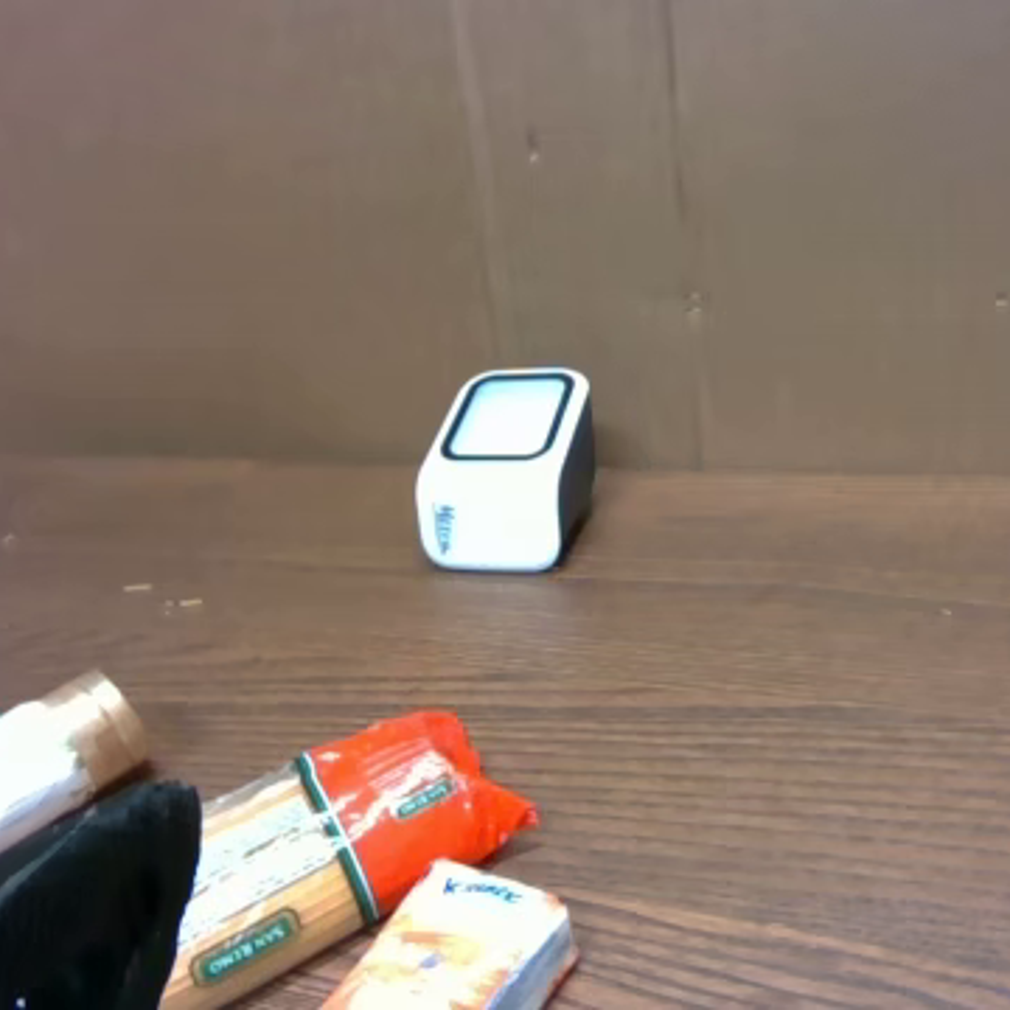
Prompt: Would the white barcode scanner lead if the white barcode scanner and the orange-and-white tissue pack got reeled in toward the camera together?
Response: no

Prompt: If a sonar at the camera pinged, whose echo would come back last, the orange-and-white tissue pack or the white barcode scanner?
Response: the white barcode scanner

